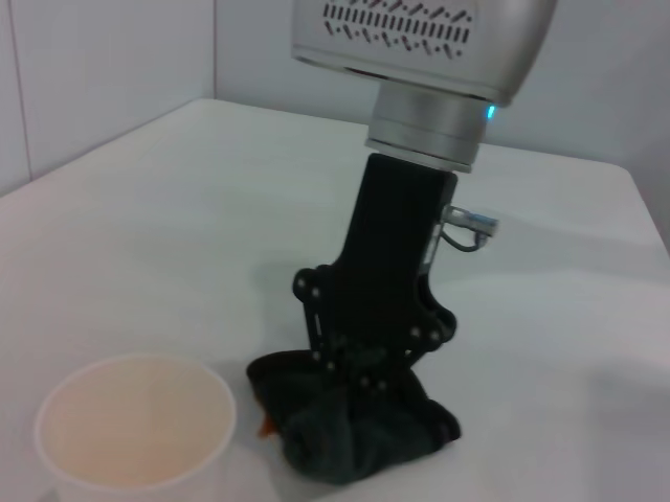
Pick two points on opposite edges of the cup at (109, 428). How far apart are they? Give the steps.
True span ≈ 7.0 cm
Endpoints: (35, 428), (233, 428)
Span in pixels = 233 - 35 = 198 px
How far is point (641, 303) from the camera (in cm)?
53.2
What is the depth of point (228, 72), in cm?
94.1
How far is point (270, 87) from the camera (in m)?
0.94
